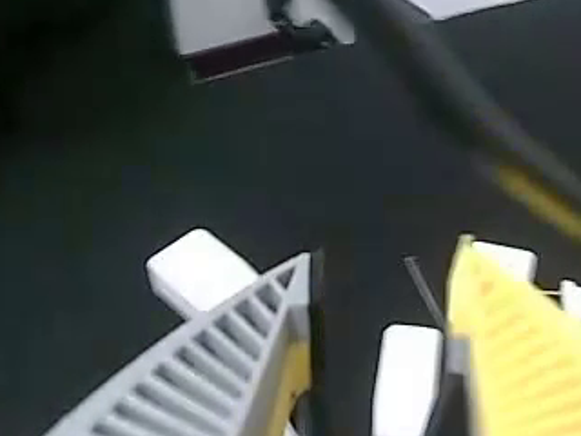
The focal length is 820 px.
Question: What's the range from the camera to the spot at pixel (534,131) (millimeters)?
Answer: 456 millimeters from the camera.

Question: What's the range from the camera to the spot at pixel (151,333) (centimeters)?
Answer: It's about 37.1 centimeters away.

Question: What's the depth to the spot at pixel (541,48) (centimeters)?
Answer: Estimated at 52.2 centimeters.

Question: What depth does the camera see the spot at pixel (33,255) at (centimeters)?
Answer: Close to 41.6 centimeters.

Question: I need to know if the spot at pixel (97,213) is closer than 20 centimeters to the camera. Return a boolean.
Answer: False

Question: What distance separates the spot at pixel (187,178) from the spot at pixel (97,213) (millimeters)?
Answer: roughly 49 millimeters

